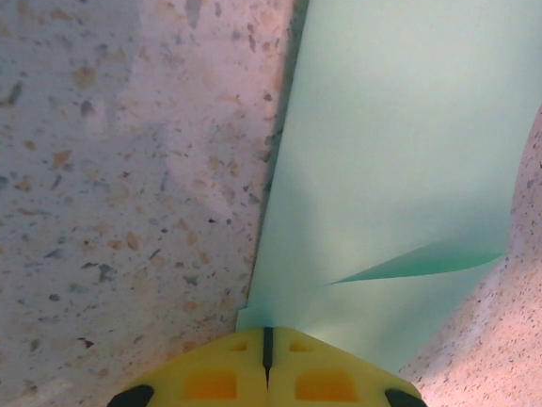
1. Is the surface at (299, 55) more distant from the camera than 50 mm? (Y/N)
Y
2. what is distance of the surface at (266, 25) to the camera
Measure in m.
roughly 0.065 m
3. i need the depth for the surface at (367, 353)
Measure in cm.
roughly 11.9 cm
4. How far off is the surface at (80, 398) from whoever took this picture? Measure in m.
roughly 0.072 m
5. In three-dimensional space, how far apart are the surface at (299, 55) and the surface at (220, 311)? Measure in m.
roughly 0.057 m
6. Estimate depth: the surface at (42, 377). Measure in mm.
roughly 67 mm
